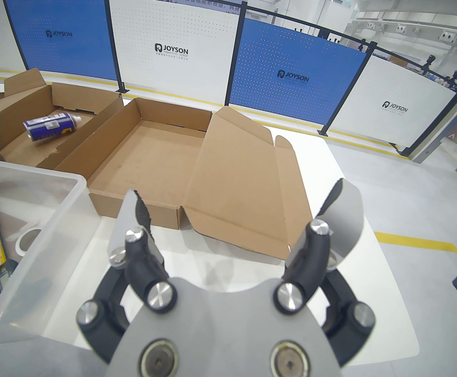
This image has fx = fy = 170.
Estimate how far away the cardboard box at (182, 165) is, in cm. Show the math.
True size ≈ 48.1 cm
Edges: (83, 141), (305, 195)
Size in the image = √((305 - 83)² + (195 - 141)²) = 228 px
Depth = focal length × true size / size in the image = 170 × 48.1 / 228 = 35.9 cm
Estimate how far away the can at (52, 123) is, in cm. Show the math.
True size ≈ 4.2 cm
Edges: (50, 115), (55, 135)
Size in the image = √((55 - 50)² + (135 - 115)²) = 21 px
Depth = focal length × true size / size in the image = 170 × 4.2 / 21 = 34.0 cm
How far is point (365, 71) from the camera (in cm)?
185.0
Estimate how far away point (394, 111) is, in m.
2.100
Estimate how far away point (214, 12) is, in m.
1.672
